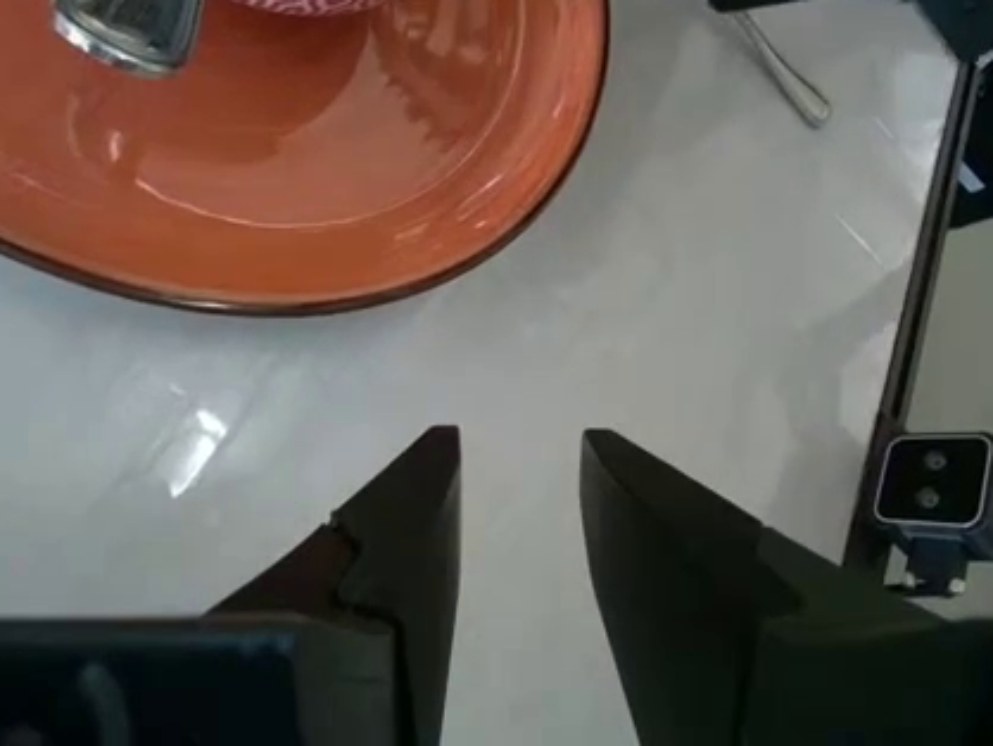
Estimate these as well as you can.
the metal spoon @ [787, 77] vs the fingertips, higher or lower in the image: higher
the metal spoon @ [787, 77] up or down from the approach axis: up
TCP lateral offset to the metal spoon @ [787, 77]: 158 mm to the right
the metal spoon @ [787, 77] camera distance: 388 mm
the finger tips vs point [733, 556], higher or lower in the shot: higher
